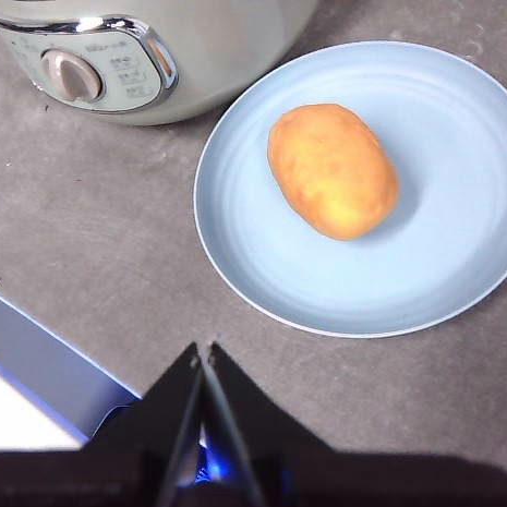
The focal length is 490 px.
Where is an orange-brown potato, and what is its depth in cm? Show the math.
Location: (333, 169)
Opposite edges: (297, 108), (367, 231)
Span in the image = sqrt((367 - 297)^2 + (231 - 108)^2) = 142 px
Real span: about 8.4 cm
Distance = focal length * real span / span in the image = 490 * 8.4 / 142 = 29.0 cm
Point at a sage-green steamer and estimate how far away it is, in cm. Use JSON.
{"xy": [141, 55], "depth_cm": 29.3}
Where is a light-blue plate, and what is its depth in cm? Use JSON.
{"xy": [457, 251], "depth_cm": 28.4}
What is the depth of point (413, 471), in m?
0.056
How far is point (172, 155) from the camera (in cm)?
37.3
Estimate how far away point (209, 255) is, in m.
0.306
